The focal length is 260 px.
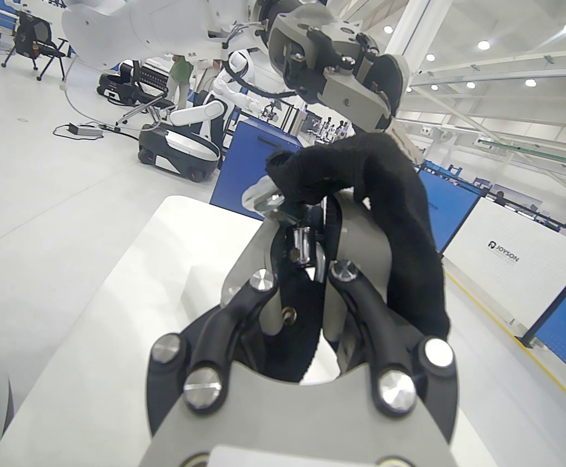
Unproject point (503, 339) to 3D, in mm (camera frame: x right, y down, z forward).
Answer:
(2018, 976, 2310)

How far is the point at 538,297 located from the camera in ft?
8.000

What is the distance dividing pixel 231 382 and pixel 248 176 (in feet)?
4.737

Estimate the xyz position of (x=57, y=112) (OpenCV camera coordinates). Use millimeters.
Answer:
(-2376, -1257, 2633)

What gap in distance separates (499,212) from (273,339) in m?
4.093

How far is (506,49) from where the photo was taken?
4.280 m

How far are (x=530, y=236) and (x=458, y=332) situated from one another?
5.354 feet

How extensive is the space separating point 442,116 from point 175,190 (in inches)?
249.35

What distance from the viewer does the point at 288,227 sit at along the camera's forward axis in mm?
110

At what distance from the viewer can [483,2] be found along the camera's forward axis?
12.354 ft

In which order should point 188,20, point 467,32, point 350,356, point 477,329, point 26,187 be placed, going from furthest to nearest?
point 467,32, point 477,329, point 26,187, point 188,20, point 350,356

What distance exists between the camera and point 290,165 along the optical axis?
9.3 centimetres

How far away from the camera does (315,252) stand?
0.360 feet

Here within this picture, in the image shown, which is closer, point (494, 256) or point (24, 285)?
point (24, 285)

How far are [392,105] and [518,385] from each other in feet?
8.291

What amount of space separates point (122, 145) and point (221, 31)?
9.715 feet

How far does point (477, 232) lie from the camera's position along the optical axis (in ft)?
10.858

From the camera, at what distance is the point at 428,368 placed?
0.066m

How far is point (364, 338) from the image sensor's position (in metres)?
0.073

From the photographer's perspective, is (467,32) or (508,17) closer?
(508,17)

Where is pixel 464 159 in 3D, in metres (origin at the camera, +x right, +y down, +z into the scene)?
(4.139, -1.651, 5.614)

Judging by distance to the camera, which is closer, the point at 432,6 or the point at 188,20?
the point at 188,20

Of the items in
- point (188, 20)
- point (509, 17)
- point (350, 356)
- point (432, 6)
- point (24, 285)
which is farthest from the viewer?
point (509, 17)
